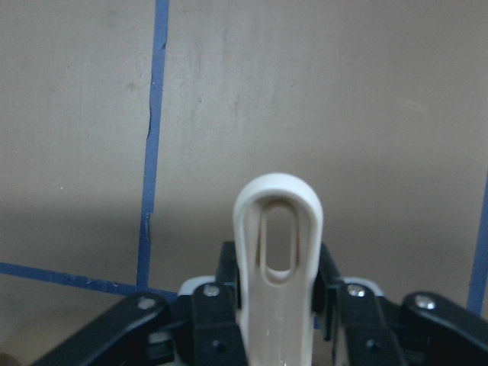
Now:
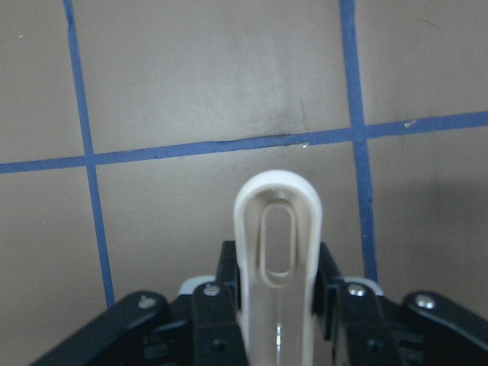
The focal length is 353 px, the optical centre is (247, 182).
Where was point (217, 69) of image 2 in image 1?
out of view
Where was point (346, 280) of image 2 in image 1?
on the gripper
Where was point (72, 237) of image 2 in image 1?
out of view
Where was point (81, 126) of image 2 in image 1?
out of view
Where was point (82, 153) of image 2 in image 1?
out of view
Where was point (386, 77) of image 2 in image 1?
out of view
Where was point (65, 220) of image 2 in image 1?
out of view
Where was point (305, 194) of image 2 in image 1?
moved
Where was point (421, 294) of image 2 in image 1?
on the gripper
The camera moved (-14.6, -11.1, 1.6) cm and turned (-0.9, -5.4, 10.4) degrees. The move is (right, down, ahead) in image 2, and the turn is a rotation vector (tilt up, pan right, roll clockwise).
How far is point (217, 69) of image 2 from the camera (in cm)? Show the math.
Same point in image 1: out of view, so can't triangulate
Depth by eye: about 28.6 cm
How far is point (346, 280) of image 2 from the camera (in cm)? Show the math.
Same point in image 1: it moves with the camera, so can't triangulate
Depth by eye: about 11.8 cm
